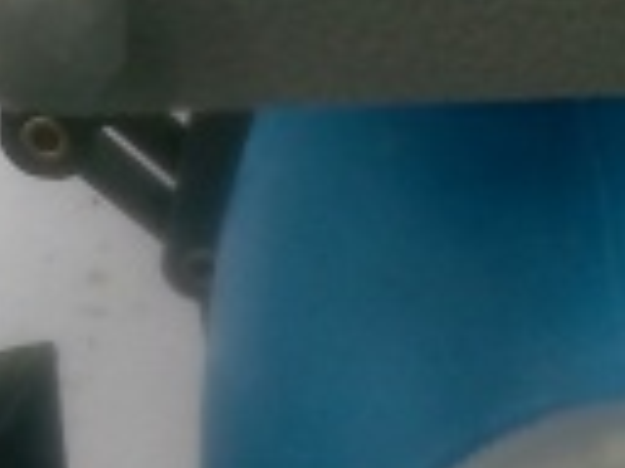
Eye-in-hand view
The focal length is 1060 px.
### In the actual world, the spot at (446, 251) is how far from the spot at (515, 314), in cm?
0.7 centimeters

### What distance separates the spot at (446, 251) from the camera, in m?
0.074 meters

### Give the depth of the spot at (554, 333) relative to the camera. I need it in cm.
6.8 centimeters

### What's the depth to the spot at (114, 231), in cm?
32.4 centimeters

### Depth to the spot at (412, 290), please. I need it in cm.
7.4 centimeters

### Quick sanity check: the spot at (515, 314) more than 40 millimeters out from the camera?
Yes

